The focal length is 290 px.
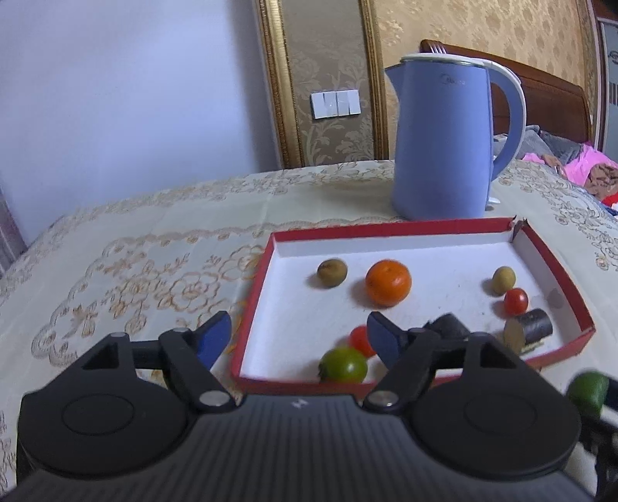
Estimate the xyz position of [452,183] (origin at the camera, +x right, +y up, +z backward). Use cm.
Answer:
(19.9, 8.0, -33.1)

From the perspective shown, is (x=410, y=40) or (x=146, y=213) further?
(x=410, y=40)

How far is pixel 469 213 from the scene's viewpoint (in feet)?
1.149

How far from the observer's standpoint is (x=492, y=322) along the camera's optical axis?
0.713 feet

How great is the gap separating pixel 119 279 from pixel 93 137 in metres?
0.809

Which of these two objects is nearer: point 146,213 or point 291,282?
point 291,282

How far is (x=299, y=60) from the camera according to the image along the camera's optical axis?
797mm

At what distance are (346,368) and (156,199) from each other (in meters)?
0.583

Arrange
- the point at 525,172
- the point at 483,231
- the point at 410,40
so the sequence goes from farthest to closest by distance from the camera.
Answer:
the point at 410,40, the point at 525,172, the point at 483,231

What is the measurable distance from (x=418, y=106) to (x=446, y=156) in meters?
0.072

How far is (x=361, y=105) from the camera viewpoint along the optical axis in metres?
0.917

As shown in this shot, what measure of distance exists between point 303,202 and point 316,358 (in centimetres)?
29.7

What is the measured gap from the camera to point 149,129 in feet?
2.824

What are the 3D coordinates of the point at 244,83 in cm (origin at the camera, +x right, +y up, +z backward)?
(-18.9, 55.8, -86.9)

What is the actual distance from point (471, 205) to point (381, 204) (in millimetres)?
141

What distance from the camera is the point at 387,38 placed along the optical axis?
846 mm

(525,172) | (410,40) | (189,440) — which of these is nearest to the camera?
(189,440)

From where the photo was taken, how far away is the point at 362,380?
0.602ft

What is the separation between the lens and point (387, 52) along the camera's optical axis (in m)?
0.873

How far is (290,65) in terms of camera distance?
79.8 cm

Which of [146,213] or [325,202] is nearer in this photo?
[325,202]

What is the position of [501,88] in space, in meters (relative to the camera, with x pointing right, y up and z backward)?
(0.279, 0.217, -0.280)

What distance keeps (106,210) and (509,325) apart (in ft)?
2.650
